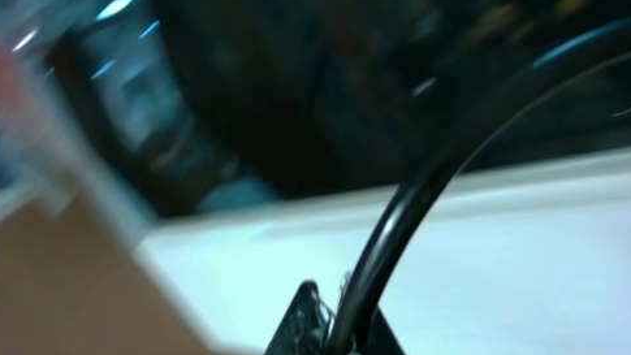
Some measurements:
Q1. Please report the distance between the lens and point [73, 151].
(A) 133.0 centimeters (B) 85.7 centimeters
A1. B

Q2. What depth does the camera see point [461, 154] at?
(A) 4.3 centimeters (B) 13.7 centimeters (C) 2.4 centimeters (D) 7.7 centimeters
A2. D

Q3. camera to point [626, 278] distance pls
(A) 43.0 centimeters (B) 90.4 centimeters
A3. A

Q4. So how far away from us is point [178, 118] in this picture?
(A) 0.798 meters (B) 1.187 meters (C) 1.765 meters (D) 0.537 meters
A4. A

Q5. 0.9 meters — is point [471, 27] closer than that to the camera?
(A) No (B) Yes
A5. B

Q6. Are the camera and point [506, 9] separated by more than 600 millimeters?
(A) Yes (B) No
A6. B

